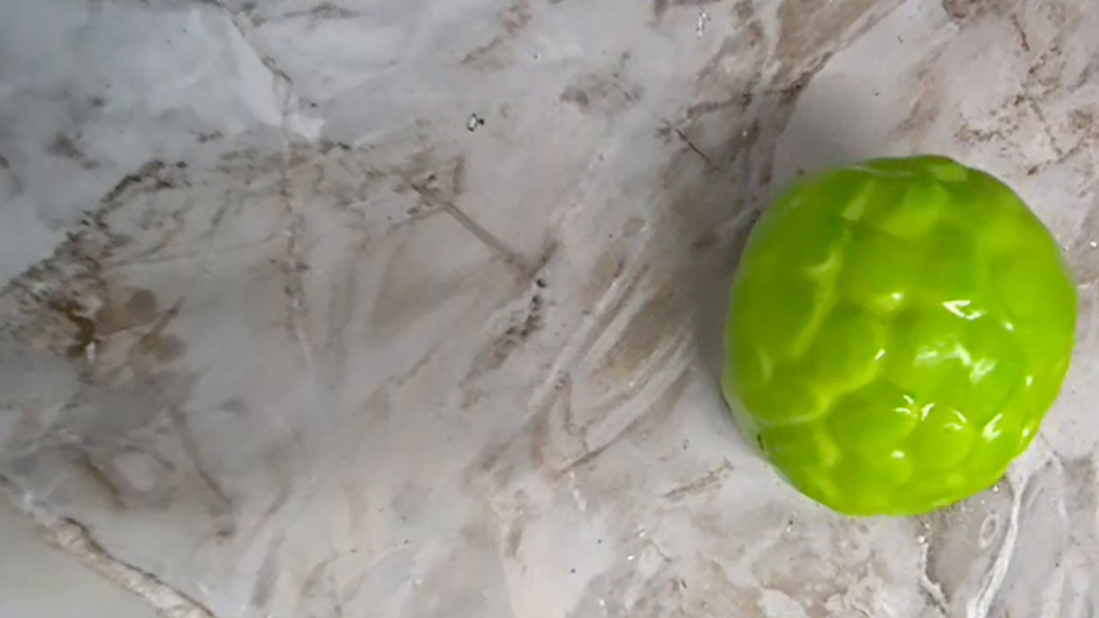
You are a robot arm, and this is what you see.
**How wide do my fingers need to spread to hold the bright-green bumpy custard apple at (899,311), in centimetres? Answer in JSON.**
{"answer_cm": 7.1}

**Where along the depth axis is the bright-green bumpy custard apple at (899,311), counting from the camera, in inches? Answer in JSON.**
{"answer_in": 7.6}

